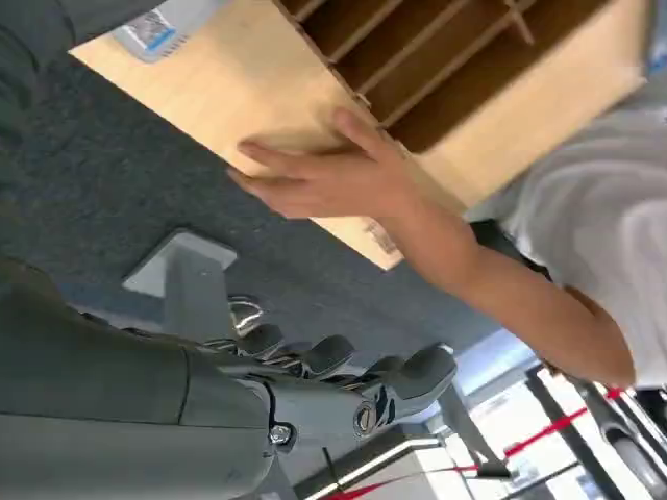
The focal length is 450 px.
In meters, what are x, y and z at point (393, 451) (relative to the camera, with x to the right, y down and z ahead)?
(0.704, 2.386, 5.317)

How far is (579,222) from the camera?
0.78m

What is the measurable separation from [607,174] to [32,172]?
1.27 m

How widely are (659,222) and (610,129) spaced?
0.20 metres

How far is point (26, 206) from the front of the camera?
1.18 m

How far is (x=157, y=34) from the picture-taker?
28.4 cm

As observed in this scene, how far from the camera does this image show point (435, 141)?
0.988ft

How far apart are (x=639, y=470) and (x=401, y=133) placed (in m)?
1.94

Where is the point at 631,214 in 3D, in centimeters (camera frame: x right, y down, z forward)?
(47.0, -5.7, 72.2)

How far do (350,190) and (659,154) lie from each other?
0.62 metres

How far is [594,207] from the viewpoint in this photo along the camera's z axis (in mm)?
764

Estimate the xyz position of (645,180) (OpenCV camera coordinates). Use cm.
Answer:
(50.6, -11.3, 74.1)

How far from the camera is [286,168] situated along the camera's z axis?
0.42 m

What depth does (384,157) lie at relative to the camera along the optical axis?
0.44 metres

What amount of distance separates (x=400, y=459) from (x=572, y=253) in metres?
5.14

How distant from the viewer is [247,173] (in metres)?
0.44

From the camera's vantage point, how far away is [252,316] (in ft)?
6.86

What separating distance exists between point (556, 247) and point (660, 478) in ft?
4.52
